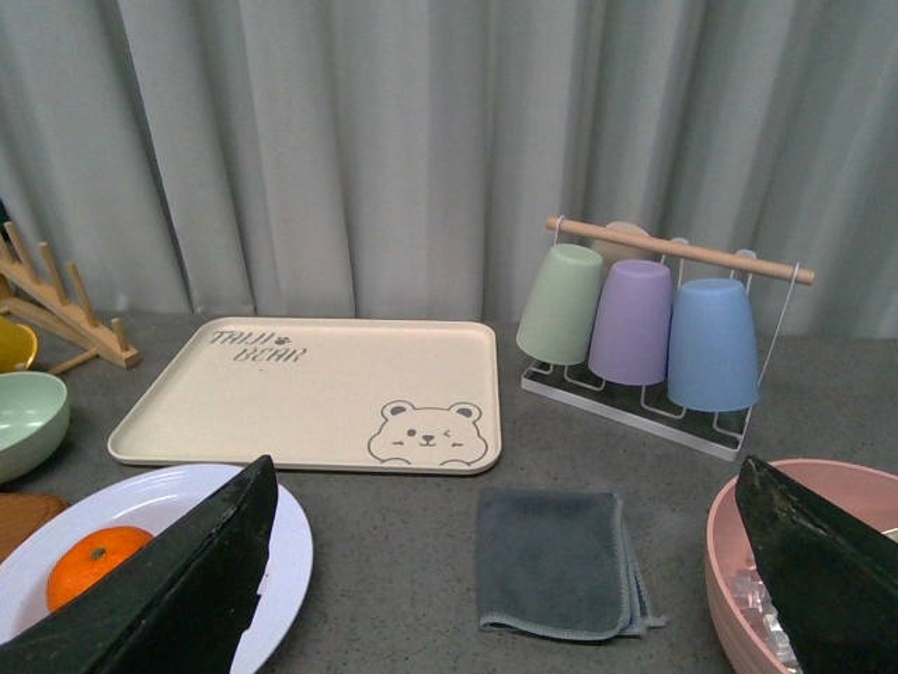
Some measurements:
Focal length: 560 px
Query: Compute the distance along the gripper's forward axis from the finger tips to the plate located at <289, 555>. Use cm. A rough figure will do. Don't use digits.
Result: Twenty centimetres
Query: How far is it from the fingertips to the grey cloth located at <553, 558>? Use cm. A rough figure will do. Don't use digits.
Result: Thirty-seven centimetres
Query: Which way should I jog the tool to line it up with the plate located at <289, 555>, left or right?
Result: Left
